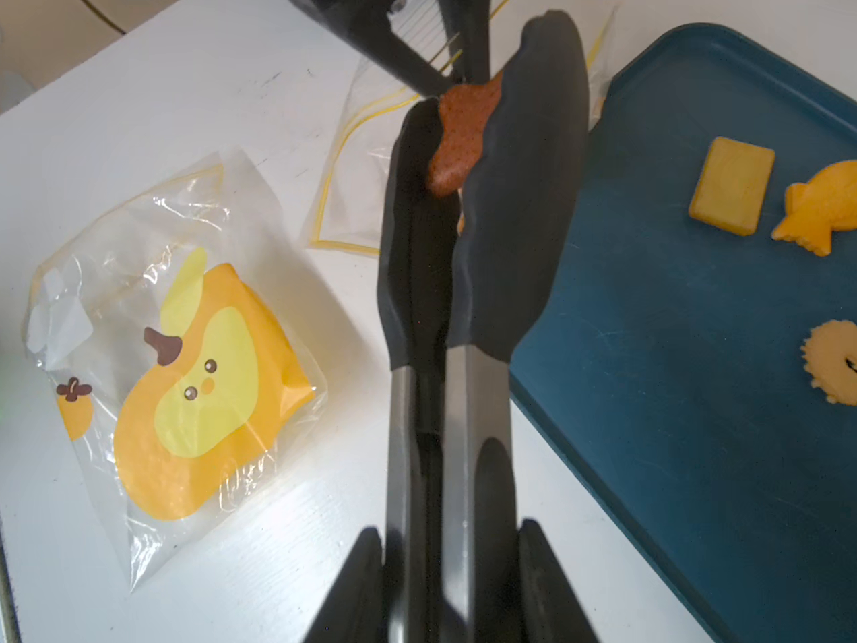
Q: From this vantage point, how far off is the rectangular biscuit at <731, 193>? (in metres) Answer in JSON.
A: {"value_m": 0.266}
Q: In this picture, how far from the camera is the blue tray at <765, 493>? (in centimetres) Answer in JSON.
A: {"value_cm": 22.4}
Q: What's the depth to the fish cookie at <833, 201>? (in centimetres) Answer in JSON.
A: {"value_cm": 25.0}
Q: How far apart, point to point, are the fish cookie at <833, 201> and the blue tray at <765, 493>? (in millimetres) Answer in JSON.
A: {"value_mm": 153}
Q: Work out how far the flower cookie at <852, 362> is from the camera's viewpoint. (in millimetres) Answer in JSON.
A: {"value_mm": 235}
